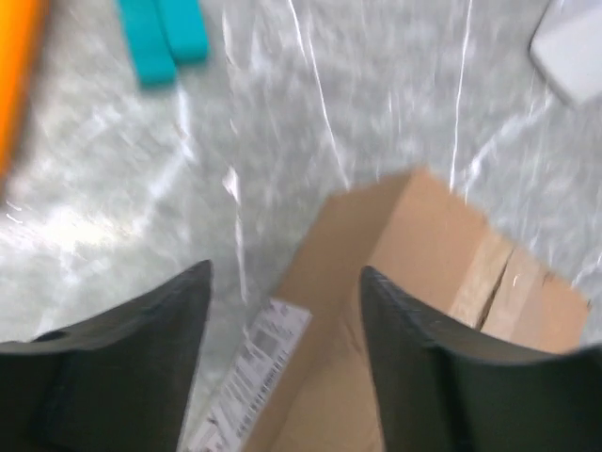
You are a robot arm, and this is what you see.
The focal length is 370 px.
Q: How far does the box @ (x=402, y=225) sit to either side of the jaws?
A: 58 mm right
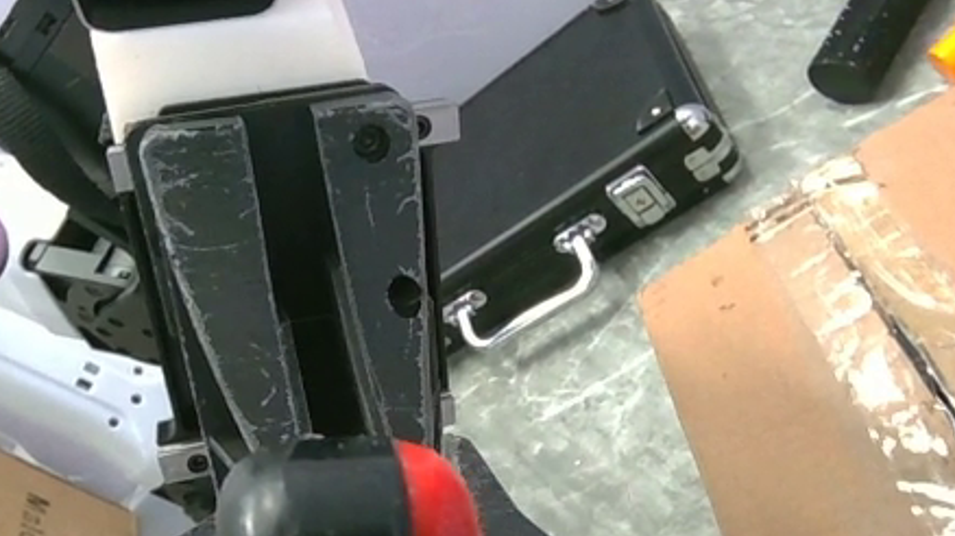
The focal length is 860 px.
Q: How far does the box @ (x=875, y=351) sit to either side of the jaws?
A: 161 mm right
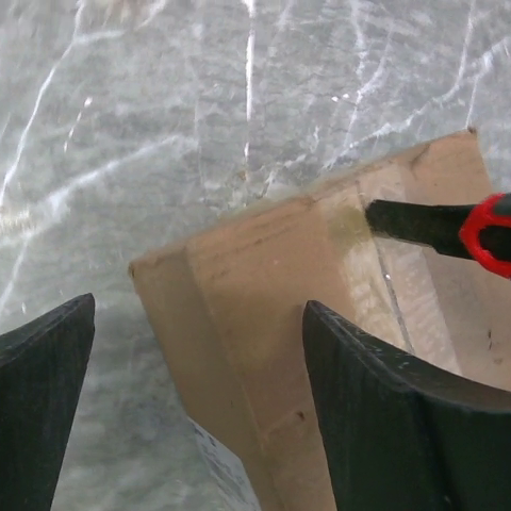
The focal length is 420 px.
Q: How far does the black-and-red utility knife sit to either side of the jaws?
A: 95 mm right
